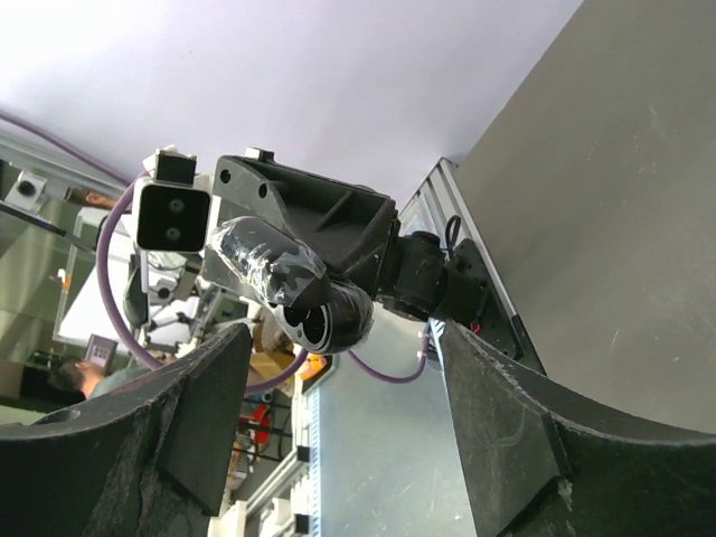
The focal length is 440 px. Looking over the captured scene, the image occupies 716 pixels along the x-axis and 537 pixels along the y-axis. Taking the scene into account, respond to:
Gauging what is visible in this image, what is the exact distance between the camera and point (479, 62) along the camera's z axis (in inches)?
24.85

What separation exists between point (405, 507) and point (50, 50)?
29.60 inches

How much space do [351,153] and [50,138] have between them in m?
0.460

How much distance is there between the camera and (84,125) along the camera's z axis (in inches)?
26.07

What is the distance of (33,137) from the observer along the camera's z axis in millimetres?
662

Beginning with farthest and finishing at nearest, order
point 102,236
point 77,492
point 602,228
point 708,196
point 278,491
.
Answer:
1. point 278,491
2. point 602,228
3. point 708,196
4. point 102,236
5. point 77,492

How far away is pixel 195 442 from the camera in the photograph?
9.5 centimetres

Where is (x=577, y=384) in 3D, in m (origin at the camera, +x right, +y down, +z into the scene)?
(0.191, 0.097, 0.379)

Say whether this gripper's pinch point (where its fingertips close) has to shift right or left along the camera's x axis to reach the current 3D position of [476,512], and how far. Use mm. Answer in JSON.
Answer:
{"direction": "right", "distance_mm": 33}

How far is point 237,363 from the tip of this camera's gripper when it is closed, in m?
0.038

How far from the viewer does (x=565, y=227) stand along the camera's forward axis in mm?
450

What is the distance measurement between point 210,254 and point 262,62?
470 mm

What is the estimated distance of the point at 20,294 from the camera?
387.4cm

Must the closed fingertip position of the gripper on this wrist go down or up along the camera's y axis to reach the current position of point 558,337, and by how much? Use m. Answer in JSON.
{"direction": "down", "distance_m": 0.041}

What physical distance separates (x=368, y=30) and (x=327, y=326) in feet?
1.860

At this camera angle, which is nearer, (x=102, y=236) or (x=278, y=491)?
(x=102, y=236)

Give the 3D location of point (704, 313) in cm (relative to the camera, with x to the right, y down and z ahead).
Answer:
(24.6, 3.0, 30.8)

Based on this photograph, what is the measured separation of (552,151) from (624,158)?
10.2cm

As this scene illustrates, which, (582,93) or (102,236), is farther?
(582,93)

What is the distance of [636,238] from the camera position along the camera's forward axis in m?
0.374

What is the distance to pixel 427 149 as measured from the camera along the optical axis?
72.8 centimetres

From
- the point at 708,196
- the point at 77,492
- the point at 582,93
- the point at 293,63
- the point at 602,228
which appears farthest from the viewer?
the point at 293,63

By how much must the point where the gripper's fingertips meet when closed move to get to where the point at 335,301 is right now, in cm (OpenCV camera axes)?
(-0.4, -1.0, 0.2)

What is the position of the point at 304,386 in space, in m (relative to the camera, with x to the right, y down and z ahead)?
(-0.112, 0.241, 0.926)

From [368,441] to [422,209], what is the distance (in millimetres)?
383

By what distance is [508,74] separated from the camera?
643 millimetres

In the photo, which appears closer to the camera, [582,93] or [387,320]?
[582,93]
